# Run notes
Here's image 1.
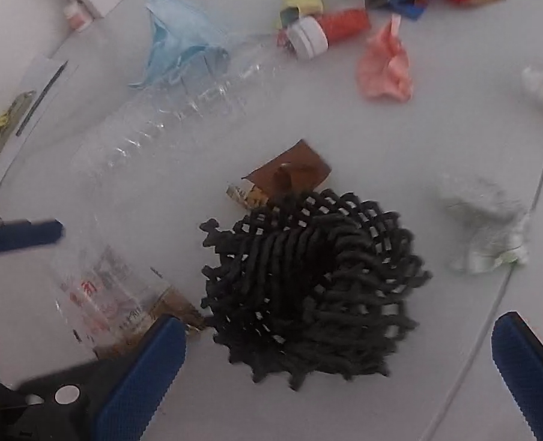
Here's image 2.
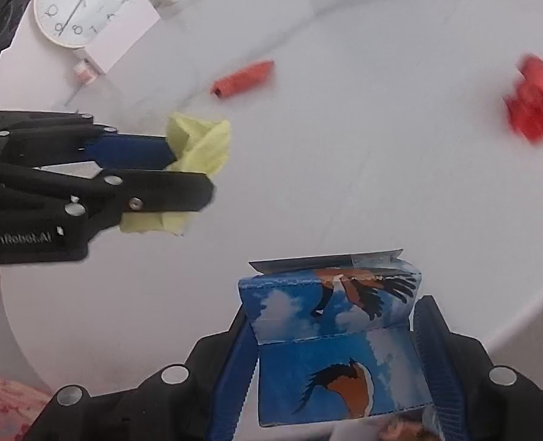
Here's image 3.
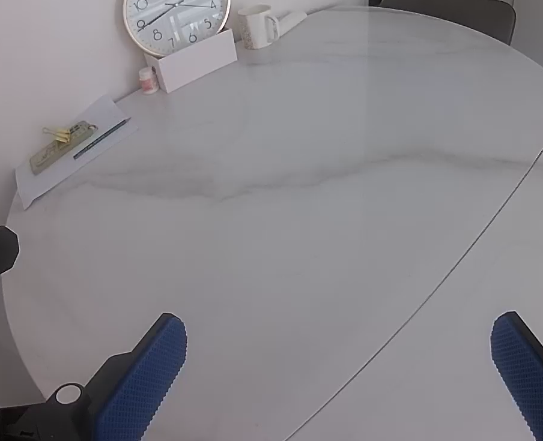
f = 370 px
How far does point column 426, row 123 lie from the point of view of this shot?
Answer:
Around 59.1 centimetres
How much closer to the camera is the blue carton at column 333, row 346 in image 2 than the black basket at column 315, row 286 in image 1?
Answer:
5.9 centimetres
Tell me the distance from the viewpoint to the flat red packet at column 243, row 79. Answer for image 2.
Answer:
Around 43.1 centimetres
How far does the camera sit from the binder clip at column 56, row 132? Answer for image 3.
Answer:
Around 70.1 centimetres
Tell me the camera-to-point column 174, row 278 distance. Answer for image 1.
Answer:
Around 25.5 centimetres
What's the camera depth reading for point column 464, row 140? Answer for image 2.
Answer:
Around 27.6 centimetres
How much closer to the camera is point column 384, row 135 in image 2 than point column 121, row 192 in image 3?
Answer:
27.8 centimetres
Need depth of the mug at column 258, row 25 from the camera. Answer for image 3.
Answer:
Around 84.2 centimetres
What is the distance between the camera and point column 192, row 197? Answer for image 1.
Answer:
Around 27.8 centimetres
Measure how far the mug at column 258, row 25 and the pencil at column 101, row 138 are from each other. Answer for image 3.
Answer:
Around 46.8 centimetres
